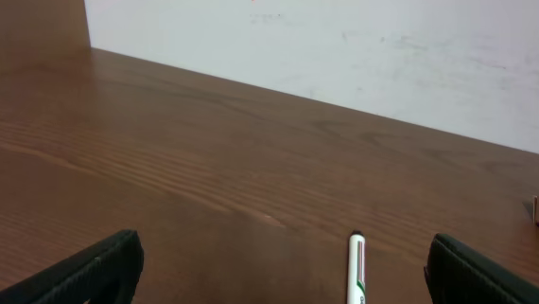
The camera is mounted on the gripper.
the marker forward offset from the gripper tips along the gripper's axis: 109 mm.
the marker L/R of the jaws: Right.
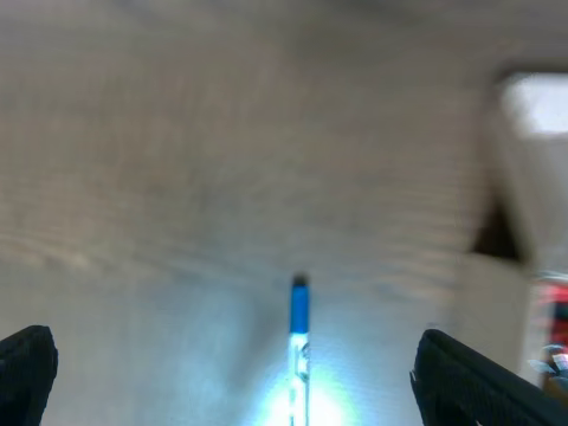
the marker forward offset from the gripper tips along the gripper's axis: 186 mm.
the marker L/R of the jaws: Right.
